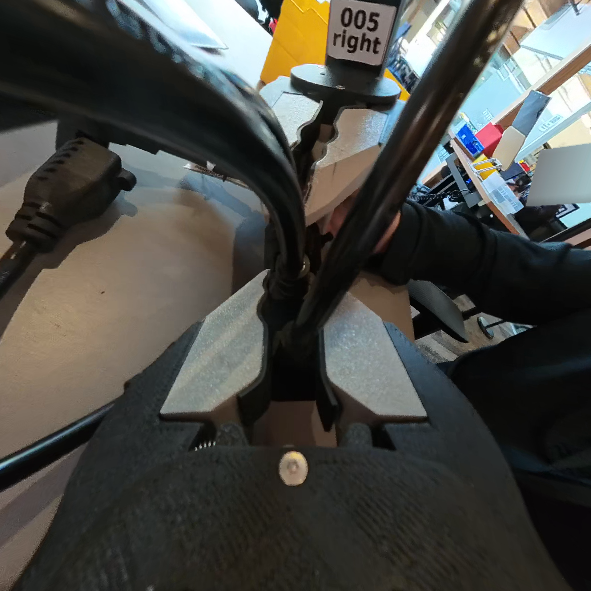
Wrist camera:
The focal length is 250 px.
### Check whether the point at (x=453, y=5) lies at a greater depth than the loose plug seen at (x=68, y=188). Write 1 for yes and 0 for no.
1

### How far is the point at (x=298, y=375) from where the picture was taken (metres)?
Roughly 0.101 metres.

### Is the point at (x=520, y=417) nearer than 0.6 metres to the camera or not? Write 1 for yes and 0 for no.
1

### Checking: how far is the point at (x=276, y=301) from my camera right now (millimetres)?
It's 106 millimetres away.

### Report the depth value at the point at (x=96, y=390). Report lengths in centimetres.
Roughly 11.1 centimetres.

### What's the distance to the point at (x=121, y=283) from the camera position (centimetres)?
It's 13.7 centimetres away.

